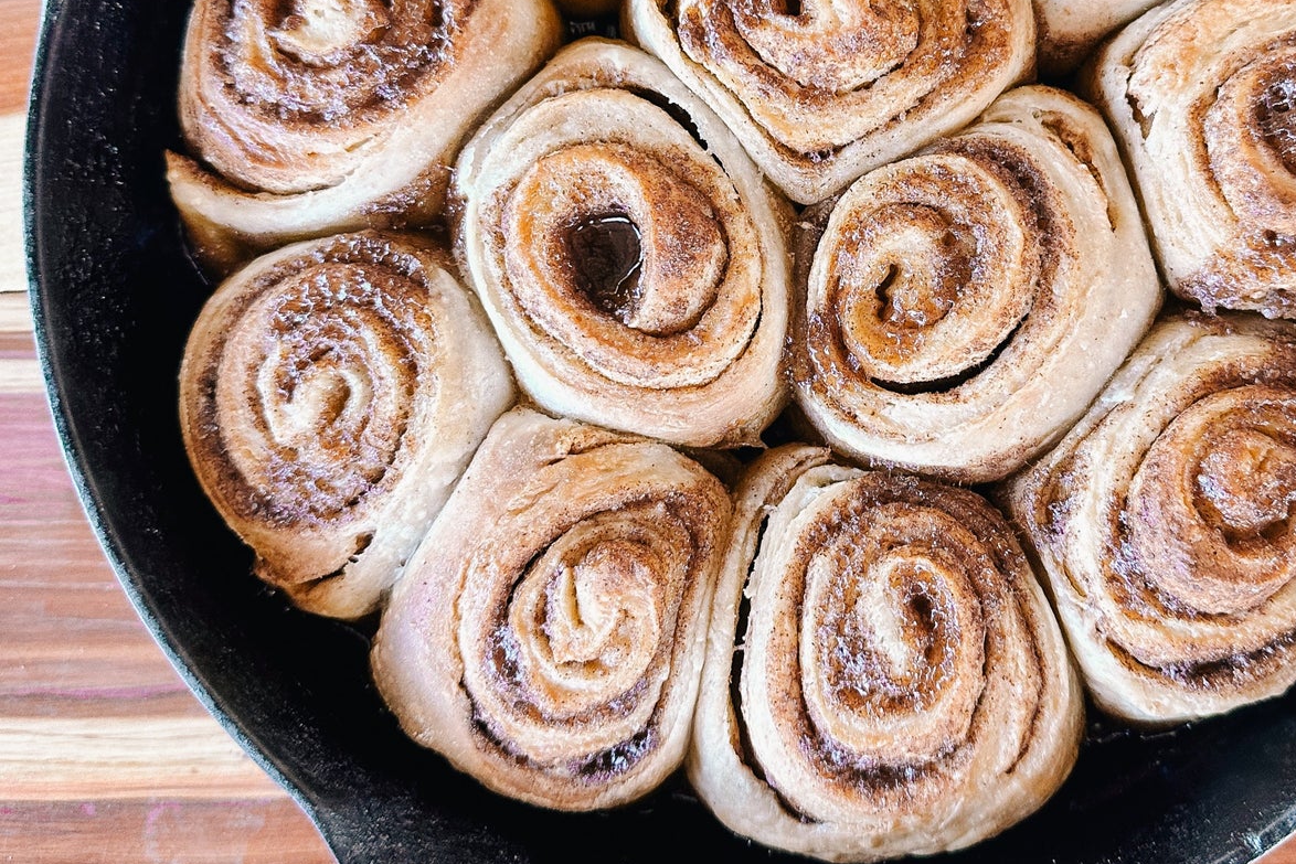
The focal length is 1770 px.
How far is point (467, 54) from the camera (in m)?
0.360
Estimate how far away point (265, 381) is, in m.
0.353
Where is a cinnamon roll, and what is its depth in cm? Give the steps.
Position in the image: (877, 669)
Edge pixels: (793, 445), (946, 850)
Size in pixels = √((946 - 793)² + (850 - 445)²) = 433 px
Actual size ≈ 8.5 cm
Depth = focal length × actual size / size in pixels = 1770 × 8.5 / 433 = 34.7 cm
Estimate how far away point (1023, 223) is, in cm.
34.3
